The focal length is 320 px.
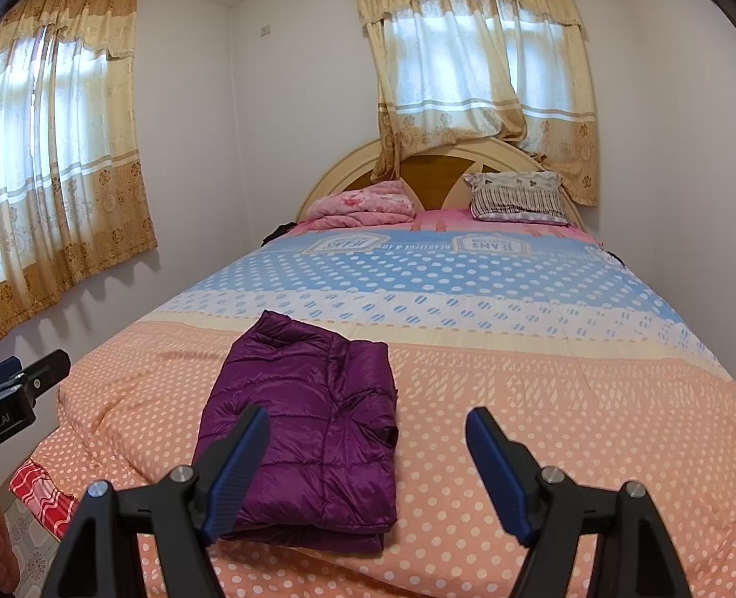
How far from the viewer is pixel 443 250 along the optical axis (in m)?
1.067

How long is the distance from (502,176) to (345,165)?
100.2 cm

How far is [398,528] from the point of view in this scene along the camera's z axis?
245 millimetres

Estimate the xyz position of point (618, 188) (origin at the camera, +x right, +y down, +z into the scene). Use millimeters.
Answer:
(1583, -747, 1458)

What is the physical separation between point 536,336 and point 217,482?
1.928 feet

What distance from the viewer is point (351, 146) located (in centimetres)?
194.0

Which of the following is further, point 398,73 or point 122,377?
point 398,73

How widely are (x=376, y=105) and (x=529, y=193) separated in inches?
42.68

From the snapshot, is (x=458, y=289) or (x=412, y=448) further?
(x=458, y=289)

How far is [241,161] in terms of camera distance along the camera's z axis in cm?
219.6

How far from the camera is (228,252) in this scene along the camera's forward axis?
87.59 inches

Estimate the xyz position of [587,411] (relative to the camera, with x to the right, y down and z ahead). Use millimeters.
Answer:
(304, 147, 340)

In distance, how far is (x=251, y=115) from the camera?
2019mm

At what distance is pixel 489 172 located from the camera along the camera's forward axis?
67.70 inches

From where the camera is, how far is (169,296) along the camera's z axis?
1725 mm

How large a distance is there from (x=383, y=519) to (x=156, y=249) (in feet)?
6.412

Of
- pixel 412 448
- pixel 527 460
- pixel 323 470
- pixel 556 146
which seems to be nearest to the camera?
pixel 527 460

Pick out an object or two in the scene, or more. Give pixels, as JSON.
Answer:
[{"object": "red checked cloth", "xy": [42, 498]}]
